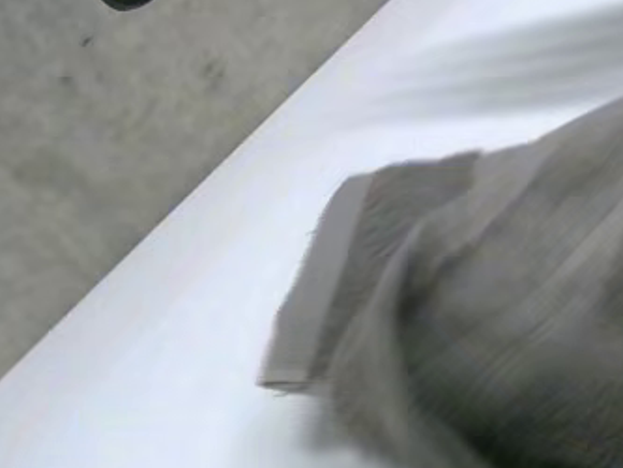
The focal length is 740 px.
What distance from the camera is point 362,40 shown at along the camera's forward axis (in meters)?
0.786

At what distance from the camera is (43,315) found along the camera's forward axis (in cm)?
67.9

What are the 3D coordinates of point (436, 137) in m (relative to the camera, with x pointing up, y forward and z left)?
(0.063, 0.472, -0.082)

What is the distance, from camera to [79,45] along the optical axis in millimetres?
678

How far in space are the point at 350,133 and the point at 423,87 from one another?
0.226ft

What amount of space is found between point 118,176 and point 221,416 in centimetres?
37.5

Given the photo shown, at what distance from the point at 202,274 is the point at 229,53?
29.5 cm

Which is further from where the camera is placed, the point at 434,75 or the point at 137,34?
the point at 137,34

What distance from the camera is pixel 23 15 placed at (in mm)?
653

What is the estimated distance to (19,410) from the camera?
1.873 ft

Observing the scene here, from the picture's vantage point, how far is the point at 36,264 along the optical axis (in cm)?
67.4

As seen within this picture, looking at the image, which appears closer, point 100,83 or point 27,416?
point 27,416

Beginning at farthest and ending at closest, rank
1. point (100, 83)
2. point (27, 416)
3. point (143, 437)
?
point (100, 83)
point (27, 416)
point (143, 437)

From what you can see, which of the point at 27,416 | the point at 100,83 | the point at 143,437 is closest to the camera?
the point at 143,437

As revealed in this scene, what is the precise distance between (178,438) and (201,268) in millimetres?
180

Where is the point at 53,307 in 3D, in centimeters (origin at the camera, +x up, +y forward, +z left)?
(-6.3, 68.3, 22.3)

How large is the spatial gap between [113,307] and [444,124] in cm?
30.9

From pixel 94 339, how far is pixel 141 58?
27.2cm

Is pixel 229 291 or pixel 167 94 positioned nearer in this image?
pixel 229 291

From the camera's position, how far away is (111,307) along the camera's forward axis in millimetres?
621

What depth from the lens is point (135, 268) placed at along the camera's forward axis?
0.661 meters

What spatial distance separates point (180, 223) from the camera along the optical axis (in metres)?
0.679

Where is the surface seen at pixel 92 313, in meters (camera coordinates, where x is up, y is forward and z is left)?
(-0.064, 0.640, 0.178)
